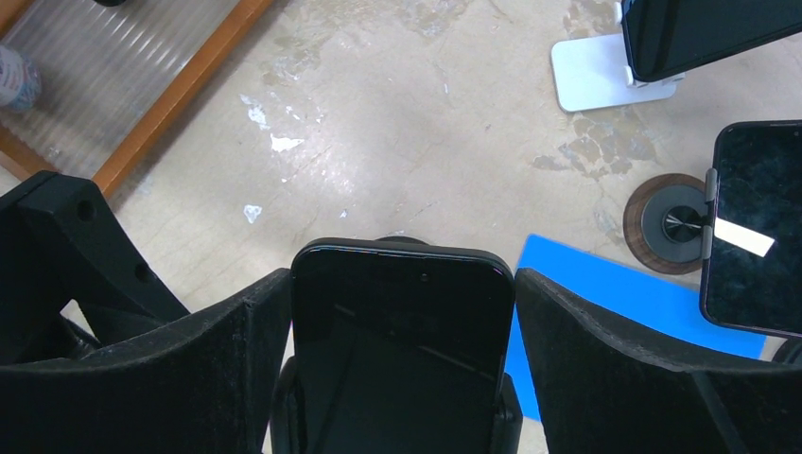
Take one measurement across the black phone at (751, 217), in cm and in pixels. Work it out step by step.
True size: about 14.9 cm
Edge pixels: (751, 122), (751, 330)
Size in pixels = 330 - 122 = 208 px
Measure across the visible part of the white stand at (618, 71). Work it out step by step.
True size: about 6.6 cm
Edge pixels: (613, 34), (623, 104)
Size in pixels = sqrt((623 - 613)^2 + (104 - 34)^2) = 71 px
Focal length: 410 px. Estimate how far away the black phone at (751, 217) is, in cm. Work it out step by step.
Depth = focal length * true size / size in pixels = 410 * 14.9 / 208 = 29.4 cm
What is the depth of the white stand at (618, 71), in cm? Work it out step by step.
Depth = focal length * true size / size in pixels = 410 * 6.6 / 71 = 38.1 cm
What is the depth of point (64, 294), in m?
0.155
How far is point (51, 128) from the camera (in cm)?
37.6
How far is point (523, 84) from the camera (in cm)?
38.3
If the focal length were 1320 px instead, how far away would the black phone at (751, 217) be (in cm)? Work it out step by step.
Depth = focal length * true size / size in pixels = 1320 * 14.9 / 208 = 94.6 cm
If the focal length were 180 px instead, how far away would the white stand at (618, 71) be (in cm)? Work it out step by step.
Depth = focal length * true size / size in pixels = 180 * 6.6 / 71 = 16.7 cm
